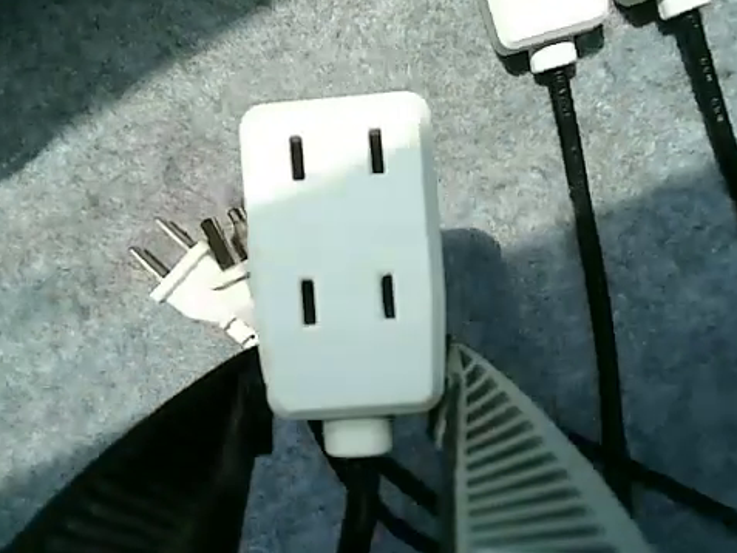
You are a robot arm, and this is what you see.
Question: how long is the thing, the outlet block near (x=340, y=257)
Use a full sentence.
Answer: End to end, the outlet block near (x=340, y=257) spans about 0.054 meters.

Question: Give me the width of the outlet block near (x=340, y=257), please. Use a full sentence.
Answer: The real-world width of the outlet block near (x=340, y=257) is close to 0.032 meters.

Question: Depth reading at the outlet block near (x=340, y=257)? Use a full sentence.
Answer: Along the camera's viewing axis, the outlet block near (x=340, y=257) is 0.114 meters out.

